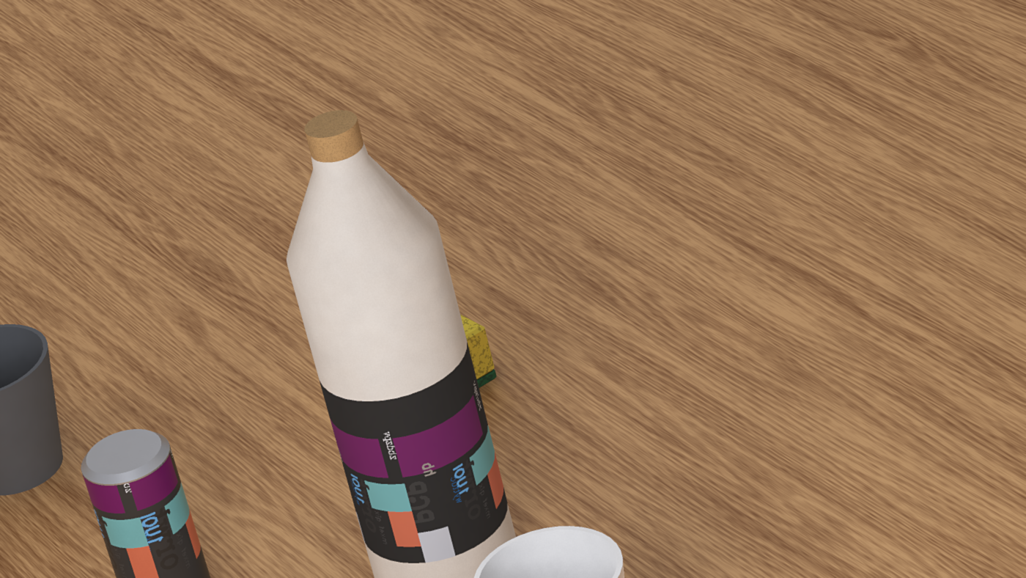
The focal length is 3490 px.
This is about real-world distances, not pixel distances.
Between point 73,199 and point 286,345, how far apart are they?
12.35 inches

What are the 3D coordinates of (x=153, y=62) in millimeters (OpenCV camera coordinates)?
(-284, -178, 2753)

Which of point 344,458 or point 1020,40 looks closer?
point 344,458

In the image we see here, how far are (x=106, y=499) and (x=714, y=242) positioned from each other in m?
0.523

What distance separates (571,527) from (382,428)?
0.137 metres

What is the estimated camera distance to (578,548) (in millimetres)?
1915

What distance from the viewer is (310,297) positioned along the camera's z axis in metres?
1.950

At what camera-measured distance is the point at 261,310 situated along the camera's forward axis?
2393 mm

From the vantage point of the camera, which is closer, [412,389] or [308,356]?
[412,389]

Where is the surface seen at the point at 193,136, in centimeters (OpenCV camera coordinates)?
(-24.1, -11.5, 263.3)

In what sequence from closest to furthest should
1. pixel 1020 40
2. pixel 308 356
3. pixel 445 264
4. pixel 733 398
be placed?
pixel 445 264, pixel 733 398, pixel 308 356, pixel 1020 40

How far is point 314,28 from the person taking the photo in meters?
2.746

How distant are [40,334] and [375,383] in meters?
0.370

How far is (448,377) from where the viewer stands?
1.981 metres

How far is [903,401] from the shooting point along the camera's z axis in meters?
2.141

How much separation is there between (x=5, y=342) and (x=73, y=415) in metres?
0.079

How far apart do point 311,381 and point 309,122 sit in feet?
1.304

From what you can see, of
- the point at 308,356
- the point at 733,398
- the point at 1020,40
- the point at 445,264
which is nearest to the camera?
the point at 445,264

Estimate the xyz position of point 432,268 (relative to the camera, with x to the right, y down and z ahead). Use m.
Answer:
(-0.045, -0.012, 1.952)

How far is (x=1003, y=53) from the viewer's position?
248.7 centimetres

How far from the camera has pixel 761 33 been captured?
101.85 inches

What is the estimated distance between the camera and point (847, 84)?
2494 mm

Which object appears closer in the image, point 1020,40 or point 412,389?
point 412,389
